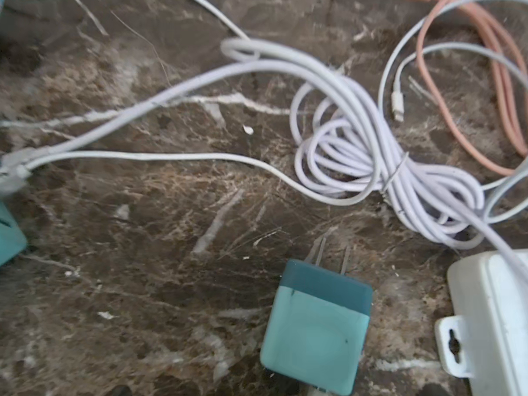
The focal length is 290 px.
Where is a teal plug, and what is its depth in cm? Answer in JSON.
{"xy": [314, 332], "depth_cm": 12.3}
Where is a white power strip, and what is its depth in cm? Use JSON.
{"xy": [515, 283], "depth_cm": 13.0}
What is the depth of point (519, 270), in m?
0.13
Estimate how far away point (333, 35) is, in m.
0.20
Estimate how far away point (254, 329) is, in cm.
14.6
